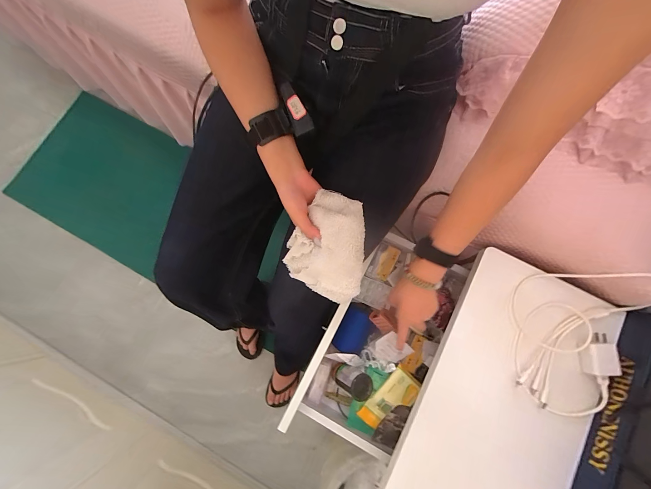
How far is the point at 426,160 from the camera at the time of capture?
0.47 m

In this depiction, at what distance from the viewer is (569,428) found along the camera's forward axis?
450 mm

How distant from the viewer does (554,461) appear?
44.0 cm

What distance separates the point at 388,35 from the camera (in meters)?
0.33

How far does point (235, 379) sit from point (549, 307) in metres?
0.91

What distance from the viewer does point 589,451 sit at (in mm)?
431

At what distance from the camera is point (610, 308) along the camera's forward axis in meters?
0.47

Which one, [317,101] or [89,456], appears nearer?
[317,101]

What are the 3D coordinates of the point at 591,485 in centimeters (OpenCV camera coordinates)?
(39.9, 36.2, 41.0)

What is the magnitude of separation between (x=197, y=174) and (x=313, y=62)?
247 mm

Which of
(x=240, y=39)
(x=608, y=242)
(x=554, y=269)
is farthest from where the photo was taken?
(x=554, y=269)

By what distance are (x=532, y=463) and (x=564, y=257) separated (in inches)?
13.32

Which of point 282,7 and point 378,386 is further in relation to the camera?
point 378,386

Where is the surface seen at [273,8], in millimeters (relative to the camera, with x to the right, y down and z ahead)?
(-66, -298, 345)

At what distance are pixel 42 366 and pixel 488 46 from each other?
136.8cm

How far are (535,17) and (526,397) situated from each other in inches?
23.31

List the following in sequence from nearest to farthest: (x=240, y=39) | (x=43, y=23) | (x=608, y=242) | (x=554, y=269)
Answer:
(x=240, y=39)
(x=608, y=242)
(x=554, y=269)
(x=43, y=23)

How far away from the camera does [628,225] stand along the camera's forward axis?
0.43m

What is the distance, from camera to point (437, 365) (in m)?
0.46

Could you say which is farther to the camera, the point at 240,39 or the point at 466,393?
the point at 466,393

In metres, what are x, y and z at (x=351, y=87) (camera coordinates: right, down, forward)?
(0.035, -0.208, 0.362)

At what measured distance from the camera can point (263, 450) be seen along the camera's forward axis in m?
0.87

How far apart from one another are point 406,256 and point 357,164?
24.3 cm
